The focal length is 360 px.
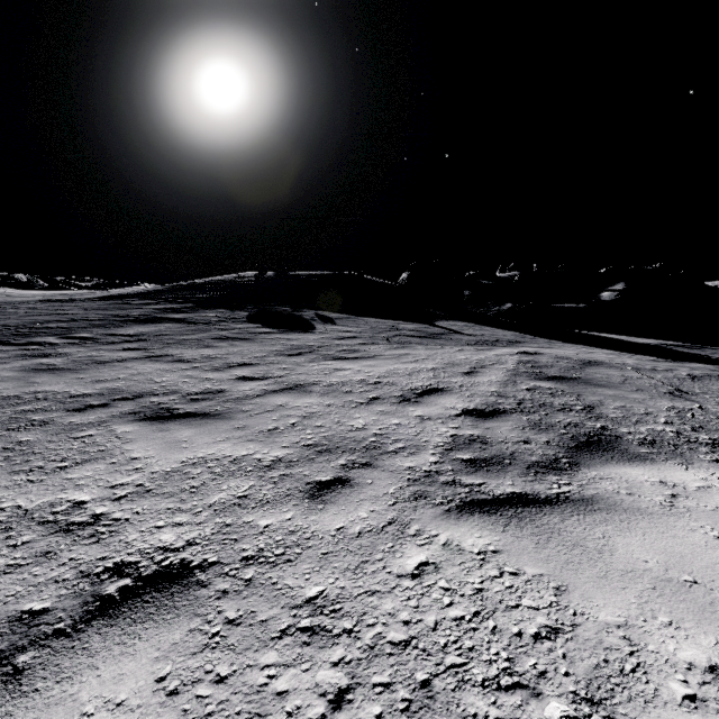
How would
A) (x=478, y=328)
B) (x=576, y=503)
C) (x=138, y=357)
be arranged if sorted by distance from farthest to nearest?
(x=478, y=328) → (x=138, y=357) → (x=576, y=503)

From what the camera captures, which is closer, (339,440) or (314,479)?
(314,479)

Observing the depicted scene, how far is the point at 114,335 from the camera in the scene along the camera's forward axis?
1015cm

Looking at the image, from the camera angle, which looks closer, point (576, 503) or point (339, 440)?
point (576, 503)

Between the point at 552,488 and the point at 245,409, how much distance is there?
3702mm

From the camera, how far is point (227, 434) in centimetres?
406

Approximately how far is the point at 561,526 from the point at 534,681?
107cm

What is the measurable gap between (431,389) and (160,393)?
423 cm

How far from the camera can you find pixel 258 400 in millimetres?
5242

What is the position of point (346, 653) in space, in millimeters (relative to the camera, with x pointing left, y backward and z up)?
(54, -1503, -1228)

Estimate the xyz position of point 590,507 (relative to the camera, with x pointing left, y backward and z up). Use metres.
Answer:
(-1.57, -2.45, -1.00)

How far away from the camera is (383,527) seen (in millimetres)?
2346

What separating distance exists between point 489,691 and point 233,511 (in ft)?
6.19

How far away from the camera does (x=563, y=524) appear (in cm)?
223

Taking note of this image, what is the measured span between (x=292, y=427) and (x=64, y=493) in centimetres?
207

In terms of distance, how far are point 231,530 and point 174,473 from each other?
3.74 feet

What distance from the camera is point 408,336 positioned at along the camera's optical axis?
450 inches

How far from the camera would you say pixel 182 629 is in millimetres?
1661

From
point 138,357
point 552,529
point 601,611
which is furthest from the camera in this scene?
point 138,357

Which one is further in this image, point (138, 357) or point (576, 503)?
point (138, 357)

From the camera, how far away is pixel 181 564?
208 cm

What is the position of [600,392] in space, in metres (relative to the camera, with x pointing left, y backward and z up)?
(-3.56, -5.31, -0.49)

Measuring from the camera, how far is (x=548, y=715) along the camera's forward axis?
1.22 m
